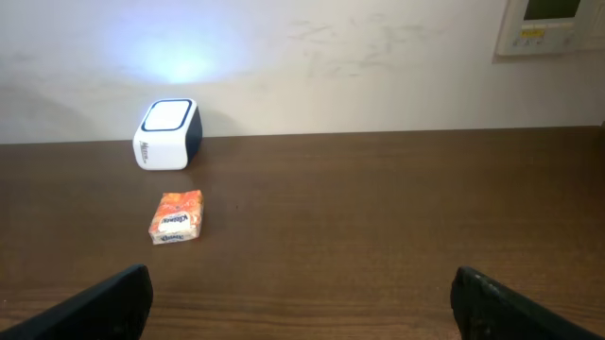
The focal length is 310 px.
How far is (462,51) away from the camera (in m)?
0.547

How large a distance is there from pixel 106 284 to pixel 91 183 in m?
0.515

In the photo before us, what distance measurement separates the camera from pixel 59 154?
24.00 inches

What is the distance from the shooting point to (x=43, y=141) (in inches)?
26.45

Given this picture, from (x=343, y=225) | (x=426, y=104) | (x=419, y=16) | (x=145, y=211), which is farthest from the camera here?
(x=426, y=104)

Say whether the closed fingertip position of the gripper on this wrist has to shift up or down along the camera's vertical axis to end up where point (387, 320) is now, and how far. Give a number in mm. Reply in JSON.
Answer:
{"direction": "down", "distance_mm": 96}

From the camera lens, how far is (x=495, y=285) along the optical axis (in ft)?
0.252

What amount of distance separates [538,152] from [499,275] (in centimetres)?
33.1

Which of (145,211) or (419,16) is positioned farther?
(419,16)

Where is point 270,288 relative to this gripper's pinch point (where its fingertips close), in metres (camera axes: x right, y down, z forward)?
(-0.028, 0.082, 0.204)

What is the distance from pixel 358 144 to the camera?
0.580 m

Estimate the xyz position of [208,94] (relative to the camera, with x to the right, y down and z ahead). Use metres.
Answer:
(-0.181, -0.147, 0.606)

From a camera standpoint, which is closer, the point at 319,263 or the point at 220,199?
the point at 319,263

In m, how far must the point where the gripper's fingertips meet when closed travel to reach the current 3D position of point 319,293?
0.215

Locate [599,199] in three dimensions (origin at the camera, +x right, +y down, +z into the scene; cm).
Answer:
(39.3, 4.0, 39.8)

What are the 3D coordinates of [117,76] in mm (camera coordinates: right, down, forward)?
(-356, -180, 595)

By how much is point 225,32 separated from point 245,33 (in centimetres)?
3.6

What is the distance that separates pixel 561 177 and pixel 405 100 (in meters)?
0.276

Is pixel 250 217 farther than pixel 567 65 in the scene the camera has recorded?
No

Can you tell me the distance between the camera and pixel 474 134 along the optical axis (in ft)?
1.947

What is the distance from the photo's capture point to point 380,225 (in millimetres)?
373

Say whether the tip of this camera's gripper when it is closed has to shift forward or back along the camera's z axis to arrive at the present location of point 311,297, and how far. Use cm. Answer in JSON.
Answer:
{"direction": "forward", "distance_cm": 19.2}

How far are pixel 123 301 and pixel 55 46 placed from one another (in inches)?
27.39

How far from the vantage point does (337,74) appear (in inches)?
22.74

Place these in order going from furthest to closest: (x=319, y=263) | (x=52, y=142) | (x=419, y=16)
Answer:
(x=52, y=142)
(x=419, y=16)
(x=319, y=263)

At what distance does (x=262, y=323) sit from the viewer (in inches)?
10.52

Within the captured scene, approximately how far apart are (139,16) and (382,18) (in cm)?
42.9
